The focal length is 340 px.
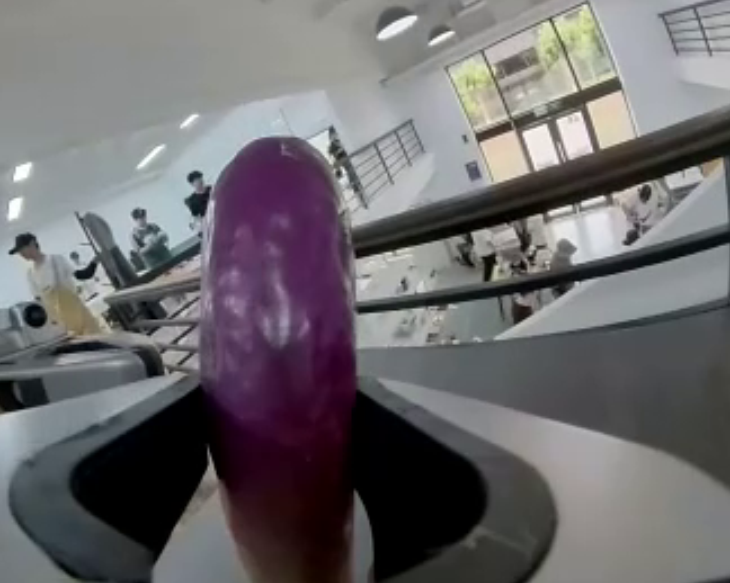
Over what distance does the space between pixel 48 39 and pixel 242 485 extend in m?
3.20

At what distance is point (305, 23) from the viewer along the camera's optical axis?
4043 millimetres

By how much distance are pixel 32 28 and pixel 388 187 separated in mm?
5543

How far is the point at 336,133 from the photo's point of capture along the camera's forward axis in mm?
5363

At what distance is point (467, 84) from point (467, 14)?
1402 mm

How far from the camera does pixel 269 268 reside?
81 millimetres

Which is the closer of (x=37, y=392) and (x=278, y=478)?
(x=278, y=478)

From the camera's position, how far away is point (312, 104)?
17.109 ft

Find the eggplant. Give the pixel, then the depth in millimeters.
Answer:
(280, 368), 82 millimeters

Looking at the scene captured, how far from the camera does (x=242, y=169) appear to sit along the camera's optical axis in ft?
0.28

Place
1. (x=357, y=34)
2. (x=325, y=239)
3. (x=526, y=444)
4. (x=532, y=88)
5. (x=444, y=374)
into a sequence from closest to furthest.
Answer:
1. (x=526, y=444)
2. (x=325, y=239)
3. (x=444, y=374)
4. (x=357, y=34)
5. (x=532, y=88)

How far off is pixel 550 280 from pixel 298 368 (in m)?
0.81

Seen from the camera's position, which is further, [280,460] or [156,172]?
[156,172]

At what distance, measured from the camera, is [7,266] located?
3668 millimetres

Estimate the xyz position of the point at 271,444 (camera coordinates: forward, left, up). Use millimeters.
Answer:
(85, 22, -40)

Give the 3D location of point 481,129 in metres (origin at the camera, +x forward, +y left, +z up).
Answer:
(6.490, -2.507, 3.183)

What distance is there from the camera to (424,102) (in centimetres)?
637.7

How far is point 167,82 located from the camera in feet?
7.87
